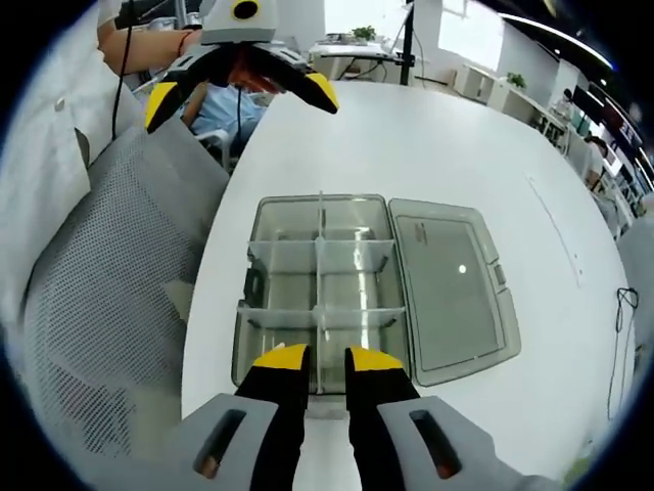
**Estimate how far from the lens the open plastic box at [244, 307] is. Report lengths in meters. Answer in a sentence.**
The distance from the camera to the open plastic box at [244, 307] is 0.140 meters.

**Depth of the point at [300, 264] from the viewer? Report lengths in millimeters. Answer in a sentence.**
Seen from the camera, the point at [300, 264] lies at a depth of 191 millimeters.

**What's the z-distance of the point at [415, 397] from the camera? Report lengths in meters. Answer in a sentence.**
Relative to the camera, the point at [415, 397] sits at a depth of 0.061 meters.

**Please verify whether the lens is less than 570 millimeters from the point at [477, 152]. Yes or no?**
Yes

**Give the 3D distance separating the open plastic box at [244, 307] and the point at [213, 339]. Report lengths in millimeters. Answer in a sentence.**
distance from the open plastic box at [244, 307] to the point at [213, 339] is roughly 70 millimeters

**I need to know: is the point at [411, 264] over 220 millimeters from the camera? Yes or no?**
No

